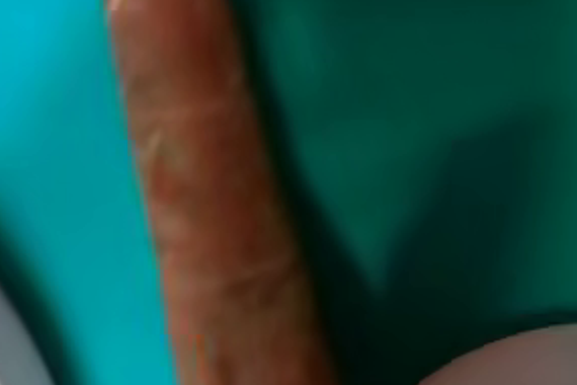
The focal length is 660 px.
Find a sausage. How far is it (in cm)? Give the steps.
Position in the image: (254, 367)
Edge pixels: (150, 226), (278, 194)
Size in the image = sqrt((278 - 150)^2 + (226 - 194)^2) = 132 px
Real size: about 2.0 cm
Depth = focal length * real size / size in the image = 660 * 2.0 / 132 = 10.0 cm
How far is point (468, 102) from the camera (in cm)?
10.3
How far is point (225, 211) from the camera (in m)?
0.099
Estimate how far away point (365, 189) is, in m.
0.113
